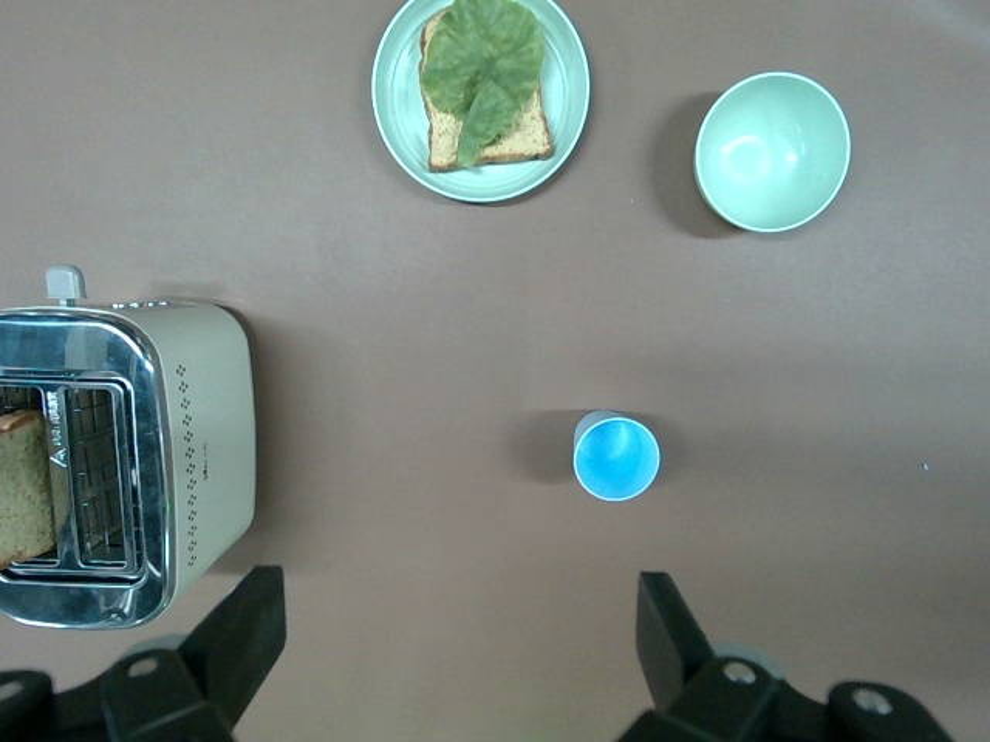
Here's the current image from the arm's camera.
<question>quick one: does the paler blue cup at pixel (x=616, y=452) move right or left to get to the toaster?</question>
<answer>Left.</answer>
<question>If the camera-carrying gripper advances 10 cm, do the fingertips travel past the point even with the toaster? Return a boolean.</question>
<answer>False</answer>
